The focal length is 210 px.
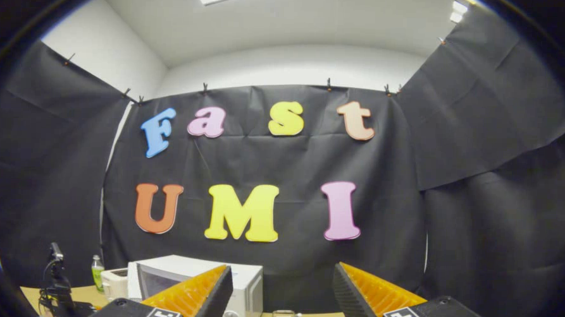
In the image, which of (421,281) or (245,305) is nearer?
(245,305)

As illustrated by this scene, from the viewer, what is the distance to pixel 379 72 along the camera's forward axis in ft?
5.06

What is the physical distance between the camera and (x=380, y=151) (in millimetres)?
982

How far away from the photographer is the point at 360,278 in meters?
0.12

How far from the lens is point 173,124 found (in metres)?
1.18

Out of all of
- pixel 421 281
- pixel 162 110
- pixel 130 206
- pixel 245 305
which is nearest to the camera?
pixel 245 305

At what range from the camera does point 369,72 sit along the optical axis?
1525 mm

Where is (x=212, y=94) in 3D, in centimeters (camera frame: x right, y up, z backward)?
(-45.9, 50.9, -126.9)

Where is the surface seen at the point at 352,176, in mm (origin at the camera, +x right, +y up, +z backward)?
(343, -93, -961)

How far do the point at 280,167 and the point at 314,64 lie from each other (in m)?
1.17

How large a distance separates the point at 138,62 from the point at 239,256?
96.31 inches

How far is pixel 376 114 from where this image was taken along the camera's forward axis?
1114mm

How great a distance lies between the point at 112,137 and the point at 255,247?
1.30 m

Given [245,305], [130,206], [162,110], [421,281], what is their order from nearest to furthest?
[245,305]
[421,281]
[130,206]
[162,110]

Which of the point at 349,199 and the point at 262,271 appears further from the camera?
the point at 349,199

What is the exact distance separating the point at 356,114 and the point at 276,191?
68.7 cm

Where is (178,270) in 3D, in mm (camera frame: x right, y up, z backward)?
(-351, -411, -515)

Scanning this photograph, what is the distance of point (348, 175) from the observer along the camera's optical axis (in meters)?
0.97

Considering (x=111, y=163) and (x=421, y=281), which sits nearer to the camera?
(x=421, y=281)

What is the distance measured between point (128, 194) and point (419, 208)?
65.42 inches

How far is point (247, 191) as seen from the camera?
0.99 metres

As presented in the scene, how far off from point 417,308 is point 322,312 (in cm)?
96.6

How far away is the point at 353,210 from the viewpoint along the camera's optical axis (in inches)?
35.07
